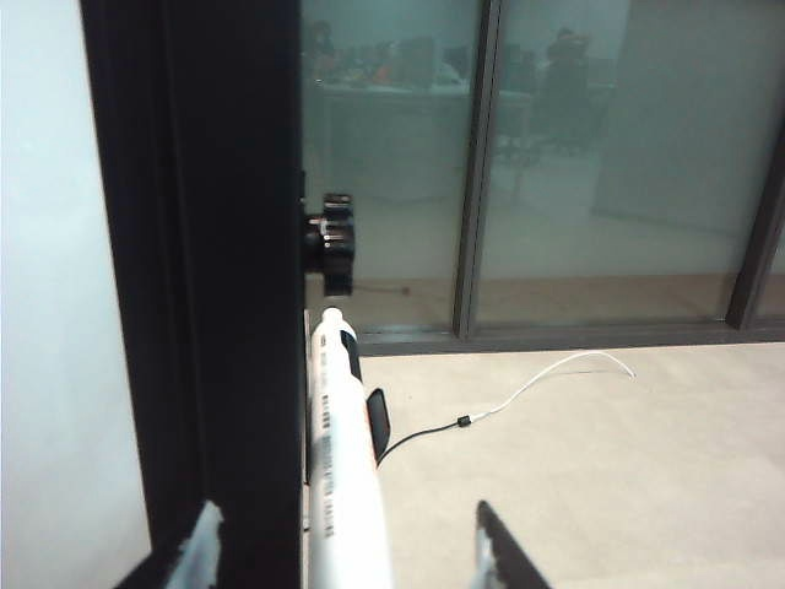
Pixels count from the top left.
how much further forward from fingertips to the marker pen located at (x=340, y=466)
0.8 inches

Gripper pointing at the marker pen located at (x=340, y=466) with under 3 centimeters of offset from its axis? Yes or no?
yes

